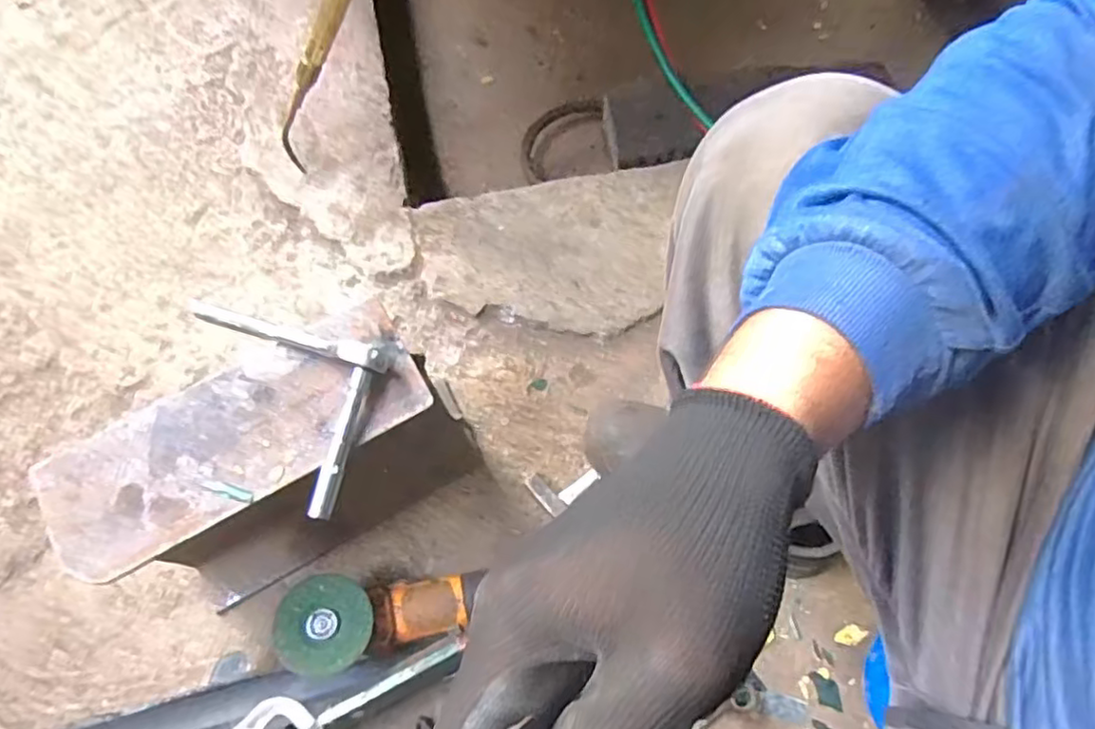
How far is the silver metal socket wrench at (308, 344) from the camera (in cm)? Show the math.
Edge pixels: (192, 313), (391, 357)
Physical size across the view ≈ 17.1 cm
Size in pixels = sqrt((391 - 192)^2 + (357 - 313)^2) = 204 px
Focal length ≈ 650 px
Depth = focal length * physical size / size in pixels = 650 * 17.1 / 204 = 54.5 cm
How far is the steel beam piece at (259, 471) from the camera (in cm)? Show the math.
Edge pixels: (65, 570), (430, 379)
Physical size across the view ≈ 42.3 cm
Size in pixels = sqrt((430 - 65)^2 + (570 - 379)^2) = 412 px
Depth = focal length * physical size / size in pixels = 650 * 42.3 / 412 = 66.7 cm
